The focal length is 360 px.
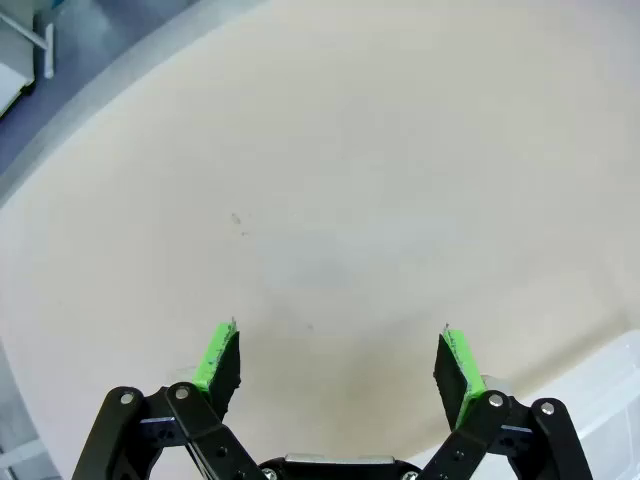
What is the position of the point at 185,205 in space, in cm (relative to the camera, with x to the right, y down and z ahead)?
(-10.2, -3.0, 26.2)

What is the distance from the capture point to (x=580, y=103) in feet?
0.739

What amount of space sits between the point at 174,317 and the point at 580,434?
328 mm

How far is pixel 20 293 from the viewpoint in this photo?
28.5 cm

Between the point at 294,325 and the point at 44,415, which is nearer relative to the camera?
the point at 294,325

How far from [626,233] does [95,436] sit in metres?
0.333

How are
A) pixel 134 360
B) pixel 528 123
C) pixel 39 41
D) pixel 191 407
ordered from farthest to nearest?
pixel 39 41
pixel 134 360
pixel 528 123
pixel 191 407

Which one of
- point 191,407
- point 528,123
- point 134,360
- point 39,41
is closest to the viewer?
point 191,407

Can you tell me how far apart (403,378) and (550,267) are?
12.9 centimetres

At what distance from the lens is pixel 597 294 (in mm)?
210

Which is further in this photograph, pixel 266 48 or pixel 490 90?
pixel 266 48

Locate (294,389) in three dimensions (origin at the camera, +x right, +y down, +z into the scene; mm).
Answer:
(-17, 99, 236)

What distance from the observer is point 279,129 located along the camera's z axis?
0.257m

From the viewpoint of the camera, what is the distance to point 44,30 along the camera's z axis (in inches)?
50.56

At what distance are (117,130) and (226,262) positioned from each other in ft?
0.546

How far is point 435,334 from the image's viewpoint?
227 millimetres

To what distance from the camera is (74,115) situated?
1289 millimetres

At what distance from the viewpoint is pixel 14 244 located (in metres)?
0.293

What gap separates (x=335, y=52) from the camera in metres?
0.258

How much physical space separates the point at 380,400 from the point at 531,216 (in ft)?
0.541

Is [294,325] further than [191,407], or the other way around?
[294,325]

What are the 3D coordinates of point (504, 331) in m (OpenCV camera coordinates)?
(0.125, 0.058, 0.220)

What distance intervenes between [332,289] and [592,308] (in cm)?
19.4
